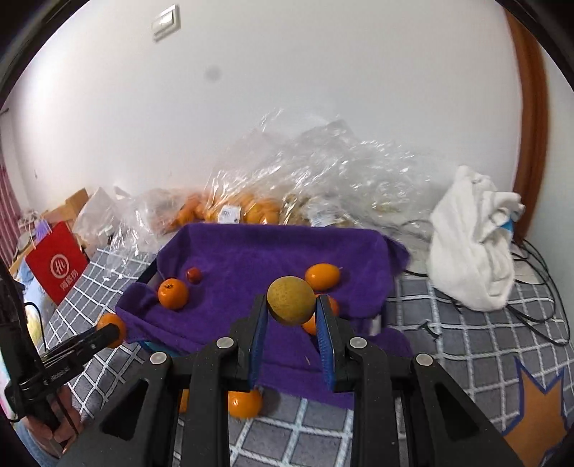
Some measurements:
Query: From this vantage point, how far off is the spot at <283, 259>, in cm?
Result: 31.1 centimetres
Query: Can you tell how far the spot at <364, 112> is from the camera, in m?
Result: 0.338 metres
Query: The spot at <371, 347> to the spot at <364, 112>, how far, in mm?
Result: 401 millimetres
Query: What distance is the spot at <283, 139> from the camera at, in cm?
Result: 38.8 centimetres
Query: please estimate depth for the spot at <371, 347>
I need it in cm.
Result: 7.1 centimetres
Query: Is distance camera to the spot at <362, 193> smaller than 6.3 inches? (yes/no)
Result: no
